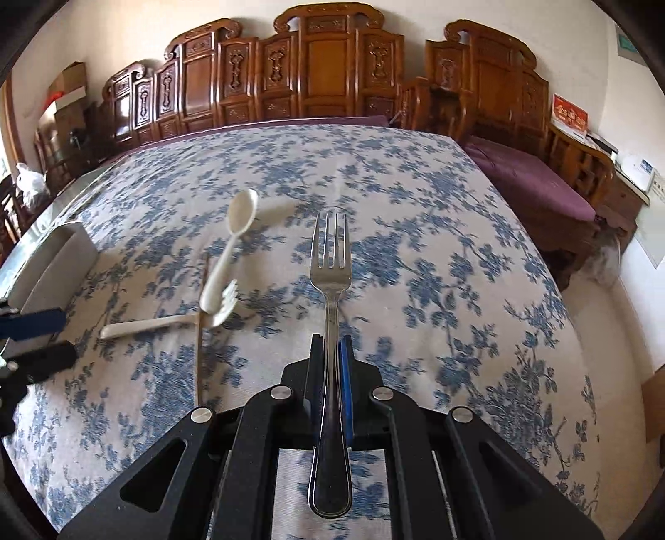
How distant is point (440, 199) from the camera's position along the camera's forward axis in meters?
0.286

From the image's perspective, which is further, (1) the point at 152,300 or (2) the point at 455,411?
(1) the point at 152,300

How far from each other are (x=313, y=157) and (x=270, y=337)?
12.41 inches

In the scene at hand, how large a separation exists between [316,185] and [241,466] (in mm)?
307

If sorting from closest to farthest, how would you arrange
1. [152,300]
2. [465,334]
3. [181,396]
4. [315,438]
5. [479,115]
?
[315,438] → [181,396] → [465,334] → [152,300] → [479,115]

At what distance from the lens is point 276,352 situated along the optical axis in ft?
0.524

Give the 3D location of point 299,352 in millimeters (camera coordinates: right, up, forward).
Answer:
(-20, -46, 159)

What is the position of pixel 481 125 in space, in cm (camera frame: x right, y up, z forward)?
(71.6, 73.9, 89.6)

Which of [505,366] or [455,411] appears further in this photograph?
[505,366]

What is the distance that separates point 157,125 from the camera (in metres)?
1.077

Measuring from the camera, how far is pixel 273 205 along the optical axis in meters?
0.277

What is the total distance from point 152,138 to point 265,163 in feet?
4.744

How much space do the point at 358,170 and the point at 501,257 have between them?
221mm

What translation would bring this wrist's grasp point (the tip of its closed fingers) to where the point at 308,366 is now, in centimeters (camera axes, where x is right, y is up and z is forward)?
(-1.0, 0.3, -3.2)

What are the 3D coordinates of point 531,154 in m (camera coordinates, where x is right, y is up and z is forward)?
(1.024, 0.645, 0.886)

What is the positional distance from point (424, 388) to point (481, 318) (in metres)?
0.076

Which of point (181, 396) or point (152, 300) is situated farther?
point (152, 300)

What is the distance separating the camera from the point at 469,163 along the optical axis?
388 millimetres

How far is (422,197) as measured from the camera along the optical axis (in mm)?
287

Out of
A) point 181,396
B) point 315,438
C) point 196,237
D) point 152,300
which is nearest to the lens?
point 315,438

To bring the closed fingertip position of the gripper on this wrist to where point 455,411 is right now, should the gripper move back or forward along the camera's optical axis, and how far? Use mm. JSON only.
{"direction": "back", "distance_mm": 63}

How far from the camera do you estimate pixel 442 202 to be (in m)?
0.280

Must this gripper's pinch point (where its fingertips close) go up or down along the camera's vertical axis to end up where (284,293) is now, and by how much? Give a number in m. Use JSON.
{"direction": "up", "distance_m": 0.027}

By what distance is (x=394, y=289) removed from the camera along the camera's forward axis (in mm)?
193

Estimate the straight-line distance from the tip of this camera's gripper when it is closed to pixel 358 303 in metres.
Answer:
0.063

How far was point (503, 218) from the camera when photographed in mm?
265

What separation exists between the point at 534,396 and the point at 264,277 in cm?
22.9
